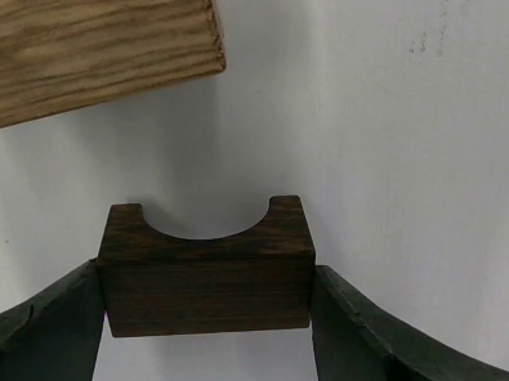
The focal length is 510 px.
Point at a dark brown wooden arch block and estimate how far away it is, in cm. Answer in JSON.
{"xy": [245, 281], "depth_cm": 14.3}
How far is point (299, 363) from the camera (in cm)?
20.4
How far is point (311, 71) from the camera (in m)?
0.15
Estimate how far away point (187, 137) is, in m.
0.16
